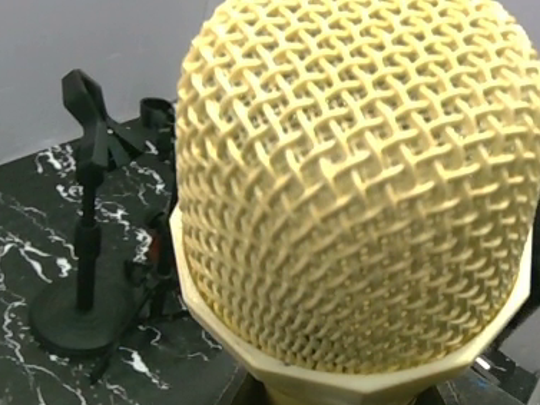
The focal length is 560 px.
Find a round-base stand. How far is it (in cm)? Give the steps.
Pixel: (70, 334)
Opposite edges: (29, 313), (128, 322)
Size in the image = sqrt((128 - 29)^2 + (322 - 313)^2) = 99 px
Real size: about 10.1 cm
Depth = focal length * real size / size in the image = 560 * 10.1 / 99 = 57.1 cm
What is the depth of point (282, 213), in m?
0.056
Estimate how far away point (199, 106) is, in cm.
5.8
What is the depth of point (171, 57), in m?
0.887
